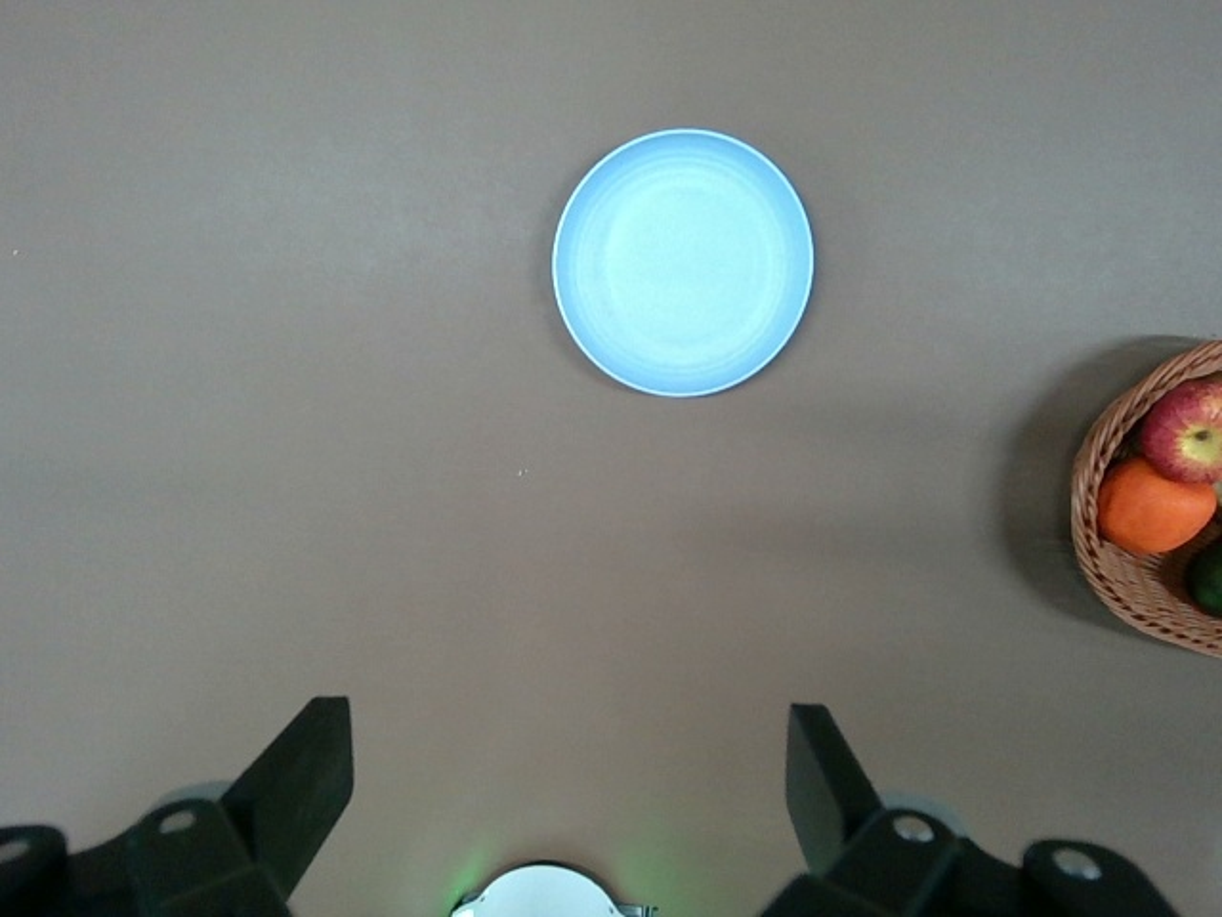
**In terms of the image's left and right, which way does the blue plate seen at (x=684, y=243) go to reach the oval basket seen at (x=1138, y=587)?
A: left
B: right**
B: right

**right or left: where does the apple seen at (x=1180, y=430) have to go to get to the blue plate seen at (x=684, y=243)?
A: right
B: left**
B: left

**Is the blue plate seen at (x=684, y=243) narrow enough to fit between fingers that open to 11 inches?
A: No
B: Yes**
B: Yes

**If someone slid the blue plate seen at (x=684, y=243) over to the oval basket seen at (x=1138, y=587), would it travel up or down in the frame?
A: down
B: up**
A: down

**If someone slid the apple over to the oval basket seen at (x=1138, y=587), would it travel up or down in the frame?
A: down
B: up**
A: down

